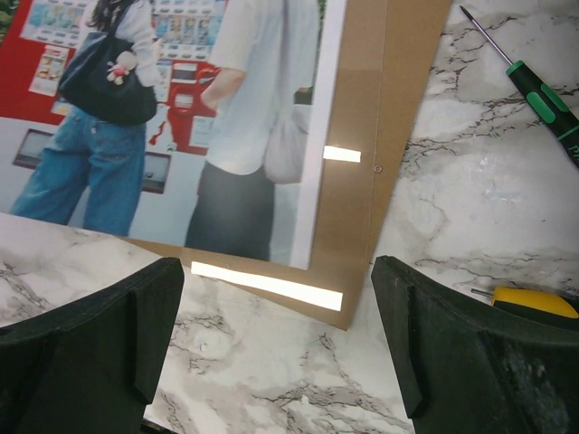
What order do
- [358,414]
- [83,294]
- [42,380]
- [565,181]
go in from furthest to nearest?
[83,294] → [358,414] → [565,181] → [42,380]

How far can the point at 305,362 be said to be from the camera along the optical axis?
0.882 ft

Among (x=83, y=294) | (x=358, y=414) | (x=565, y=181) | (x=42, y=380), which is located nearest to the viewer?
(x=42, y=380)

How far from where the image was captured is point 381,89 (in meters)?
0.234

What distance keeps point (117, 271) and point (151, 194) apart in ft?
0.291

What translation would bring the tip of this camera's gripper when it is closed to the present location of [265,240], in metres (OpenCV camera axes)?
(-0.014, -0.004, 0.117)

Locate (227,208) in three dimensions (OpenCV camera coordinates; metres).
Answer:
(-0.049, -0.008, 0.272)

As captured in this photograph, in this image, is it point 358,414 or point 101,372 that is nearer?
point 101,372

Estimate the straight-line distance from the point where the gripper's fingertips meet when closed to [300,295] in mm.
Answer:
121

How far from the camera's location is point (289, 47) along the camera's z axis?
0.251 metres

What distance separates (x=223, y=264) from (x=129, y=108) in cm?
14.9

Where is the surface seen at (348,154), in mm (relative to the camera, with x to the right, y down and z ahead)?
(39, -44, 244)

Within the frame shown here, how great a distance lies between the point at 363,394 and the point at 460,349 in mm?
207

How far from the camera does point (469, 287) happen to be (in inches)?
9.00

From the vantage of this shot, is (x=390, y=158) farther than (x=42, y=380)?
Yes

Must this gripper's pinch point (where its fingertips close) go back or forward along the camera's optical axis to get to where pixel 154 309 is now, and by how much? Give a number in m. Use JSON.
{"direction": "back", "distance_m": 0.030}

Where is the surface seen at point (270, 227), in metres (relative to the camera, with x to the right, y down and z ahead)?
(-0.016, 0.006, 0.265)

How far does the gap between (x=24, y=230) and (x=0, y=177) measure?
6.3 cm

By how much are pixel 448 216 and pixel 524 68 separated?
0.097m

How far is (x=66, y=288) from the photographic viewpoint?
34.4 centimetres

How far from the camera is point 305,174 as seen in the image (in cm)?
25.4

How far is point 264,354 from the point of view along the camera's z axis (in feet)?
0.917

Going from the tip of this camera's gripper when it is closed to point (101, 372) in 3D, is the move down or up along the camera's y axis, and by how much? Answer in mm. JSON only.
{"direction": "down", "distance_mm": 18}

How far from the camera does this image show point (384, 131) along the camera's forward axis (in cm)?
23.5

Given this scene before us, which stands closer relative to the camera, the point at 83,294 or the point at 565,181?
the point at 565,181

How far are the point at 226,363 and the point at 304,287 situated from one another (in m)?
0.098

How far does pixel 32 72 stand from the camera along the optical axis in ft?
1.022
